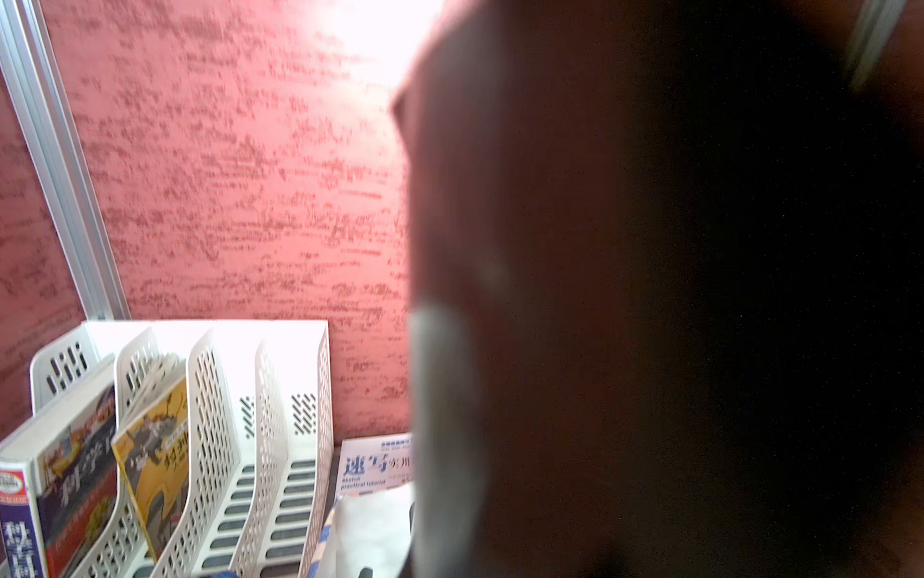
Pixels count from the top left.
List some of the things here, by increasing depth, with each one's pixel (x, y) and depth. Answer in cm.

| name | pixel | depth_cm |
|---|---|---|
| white paper | [370, 535] | 28.0 |
| yellow book | [151, 452] | 39.4 |
| white plastic file organizer | [220, 356] | 50.9 |
| white paper | [366, 465] | 60.4 |

